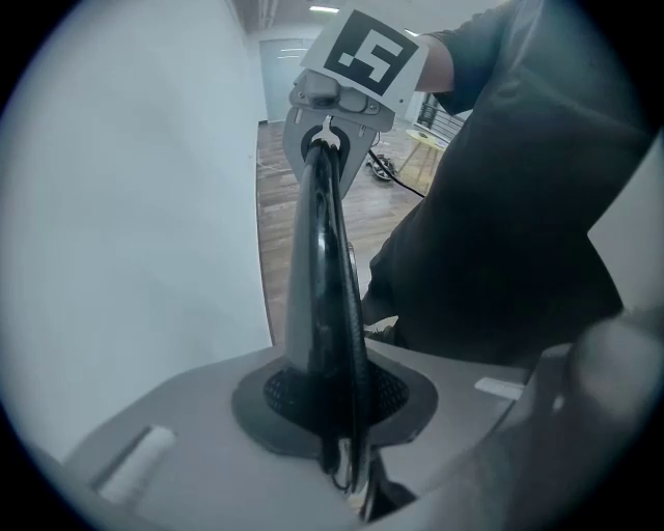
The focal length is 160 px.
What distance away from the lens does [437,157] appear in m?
1.369

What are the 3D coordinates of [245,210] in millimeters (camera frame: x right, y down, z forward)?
(-603, -375, 1009)

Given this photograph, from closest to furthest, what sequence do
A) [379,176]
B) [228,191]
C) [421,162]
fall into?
[228,191] → [421,162] → [379,176]

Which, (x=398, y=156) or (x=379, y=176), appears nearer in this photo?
(x=379, y=176)

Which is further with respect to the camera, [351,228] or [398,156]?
[398,156]

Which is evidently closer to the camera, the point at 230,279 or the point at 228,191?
the point at 230,279

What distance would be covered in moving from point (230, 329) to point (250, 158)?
186.0cm

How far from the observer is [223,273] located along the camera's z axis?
53.1 cm

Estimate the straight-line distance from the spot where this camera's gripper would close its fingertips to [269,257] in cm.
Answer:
116.2

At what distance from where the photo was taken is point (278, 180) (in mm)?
1713

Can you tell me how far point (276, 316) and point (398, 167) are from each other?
8.713ft

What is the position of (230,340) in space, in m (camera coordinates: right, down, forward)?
(-0.325, 0.257, 0.432)

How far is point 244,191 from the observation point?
1062 mm

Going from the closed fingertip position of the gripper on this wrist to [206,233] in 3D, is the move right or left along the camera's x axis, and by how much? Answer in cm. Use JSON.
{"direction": "left", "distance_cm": 44.0}

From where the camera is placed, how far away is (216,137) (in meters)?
0.579

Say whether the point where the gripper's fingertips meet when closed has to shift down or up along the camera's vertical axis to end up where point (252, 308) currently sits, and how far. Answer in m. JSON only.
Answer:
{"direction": "down", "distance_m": 0.177}

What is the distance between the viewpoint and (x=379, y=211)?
5.046 feet

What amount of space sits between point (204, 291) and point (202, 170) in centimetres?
47.0

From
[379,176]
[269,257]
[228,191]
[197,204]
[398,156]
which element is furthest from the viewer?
[398,156]

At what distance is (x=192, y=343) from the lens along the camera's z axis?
263 mm

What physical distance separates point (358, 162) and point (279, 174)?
6.641 ft

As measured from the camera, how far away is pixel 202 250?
16.50 inches

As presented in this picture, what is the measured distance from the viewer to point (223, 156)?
689mm

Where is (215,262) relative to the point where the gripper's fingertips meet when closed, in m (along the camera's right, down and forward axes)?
(-0.417, -0.052, 0.376)

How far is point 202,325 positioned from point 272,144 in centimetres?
318.5

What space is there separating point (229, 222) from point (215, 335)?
558 mm

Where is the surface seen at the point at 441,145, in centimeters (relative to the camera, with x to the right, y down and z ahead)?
(106.1, -111.6, 109.9)
